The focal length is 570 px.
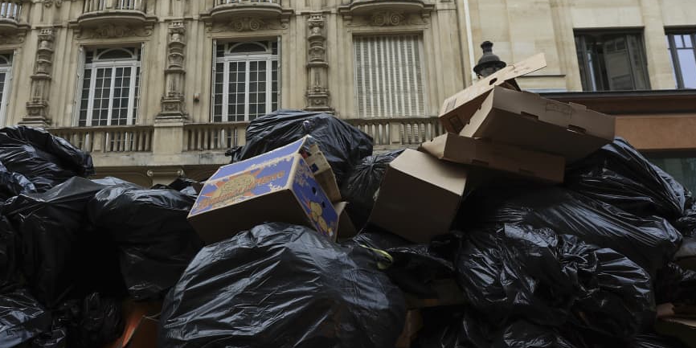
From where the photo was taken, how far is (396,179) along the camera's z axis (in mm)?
2767

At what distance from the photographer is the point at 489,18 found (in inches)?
397

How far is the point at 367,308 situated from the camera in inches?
83.8

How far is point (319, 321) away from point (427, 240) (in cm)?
98

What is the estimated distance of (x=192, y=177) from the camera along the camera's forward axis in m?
9.48

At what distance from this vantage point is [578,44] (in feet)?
32.8

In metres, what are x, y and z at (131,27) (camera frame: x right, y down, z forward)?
(-4.06, -2.73, 10.44)

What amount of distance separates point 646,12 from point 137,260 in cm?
986

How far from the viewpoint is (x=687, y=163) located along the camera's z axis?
916 cm

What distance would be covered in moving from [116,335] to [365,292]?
1301 mm

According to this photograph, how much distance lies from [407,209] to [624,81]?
8.22 m

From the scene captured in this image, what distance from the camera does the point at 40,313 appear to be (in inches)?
97.2

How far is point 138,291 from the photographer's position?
2618 millimetres

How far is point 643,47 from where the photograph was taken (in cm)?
986

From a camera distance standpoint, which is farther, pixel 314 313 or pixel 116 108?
pixel 116 108

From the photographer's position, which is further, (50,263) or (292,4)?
(292,4)

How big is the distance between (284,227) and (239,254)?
23 cm

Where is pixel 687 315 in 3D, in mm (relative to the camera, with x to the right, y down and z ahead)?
(1520, 640, 2667)

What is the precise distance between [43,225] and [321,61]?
7.78 meters

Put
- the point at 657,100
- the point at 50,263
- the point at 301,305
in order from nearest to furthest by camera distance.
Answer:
the point at 301,305
the point at 50,263
the point at 657,100

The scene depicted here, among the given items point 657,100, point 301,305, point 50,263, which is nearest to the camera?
point 301,305

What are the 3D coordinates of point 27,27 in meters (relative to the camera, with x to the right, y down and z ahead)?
(-6.03, -2.75, 10.34)

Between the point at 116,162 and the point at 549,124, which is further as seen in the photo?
the point at 116,162
